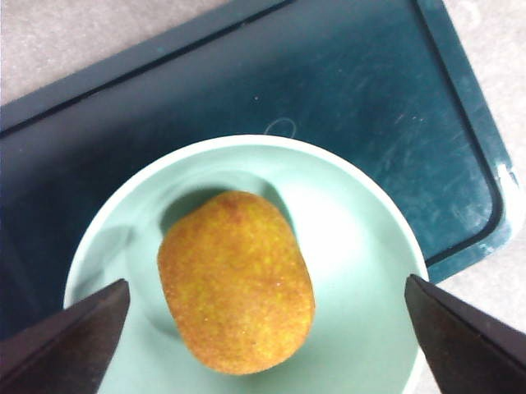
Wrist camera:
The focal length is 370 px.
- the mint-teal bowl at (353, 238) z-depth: 0.17 m
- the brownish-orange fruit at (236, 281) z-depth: 0.14 m
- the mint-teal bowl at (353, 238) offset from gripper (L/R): Right: 0.04 m
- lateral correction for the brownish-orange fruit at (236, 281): Left
